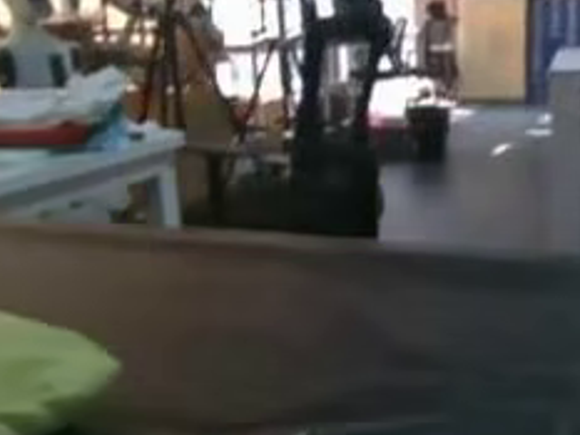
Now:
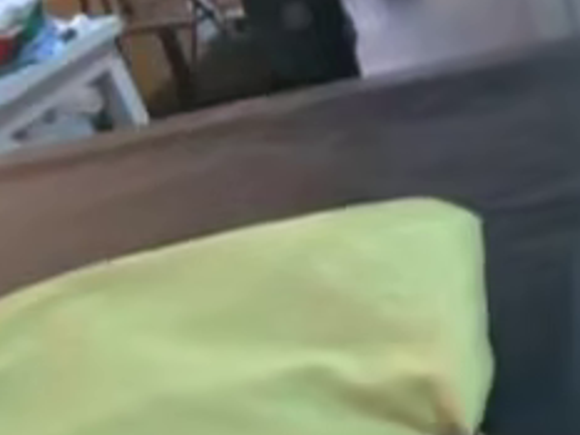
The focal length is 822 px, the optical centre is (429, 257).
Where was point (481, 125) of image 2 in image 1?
[497, 303]
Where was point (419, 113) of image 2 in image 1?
[445, 280]
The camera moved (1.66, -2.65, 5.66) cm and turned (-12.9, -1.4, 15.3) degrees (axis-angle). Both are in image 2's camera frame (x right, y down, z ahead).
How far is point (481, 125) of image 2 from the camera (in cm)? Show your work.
In image 1: (497, 303)
Lens distortion: small
Without the rotation = (497, 303) rotated by (12.9, 1.4, -15.3) degrees = (503, 96)
Parallax in y = 96 − 125 = -29 px
Pixels from centre = 96 − 257 = -161 px
Depth = (focal length × move down − pixels from centre × move ahead) ÷ parallax = (822 × (-2.65) − (-161) × 5.66) ÷ (-29) = (-2178.3 − (-911.26)) ÷ (-29) = -1267.04 ÷ (-29) = 43.7 cm
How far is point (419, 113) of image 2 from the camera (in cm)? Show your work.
In image 1: (445, 280)
Lens distortion: small
Without the rotation = (445, 280) rotated by (12.9, 1.4, -15.3) degrees = (446, 87)
Parallax in x = 446 − 419 = 27 px
Pixels from centre = 446 − 429 = 17 px
Depth = (focal length × move right − pixels from centre × move ahead) ÷ parallax = (822 × 1.66 − 17 × 5.66) ÷ 27 = (1364.52 − 96.22) ÷ 27 = 1268.3 ÷ 27 = 47.0 cm
